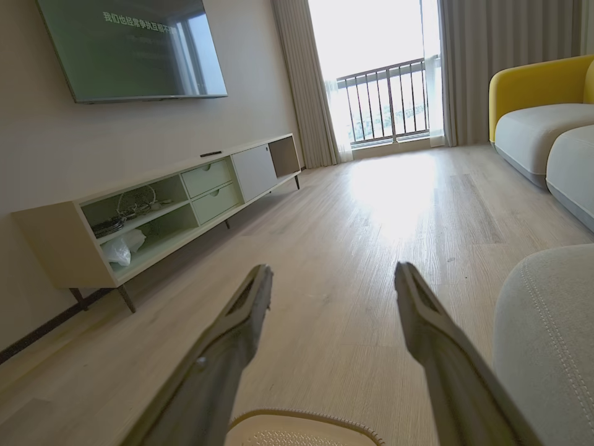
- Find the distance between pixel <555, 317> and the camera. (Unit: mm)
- roughly 325 mm
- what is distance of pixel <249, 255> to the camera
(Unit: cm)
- roughly 162.1 cm
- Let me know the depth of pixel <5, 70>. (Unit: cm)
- roughly 125.0 cm
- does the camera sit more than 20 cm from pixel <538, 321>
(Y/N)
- Y
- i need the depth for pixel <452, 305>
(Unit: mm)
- roughly 875 mm
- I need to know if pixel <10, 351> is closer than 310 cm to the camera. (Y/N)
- Y
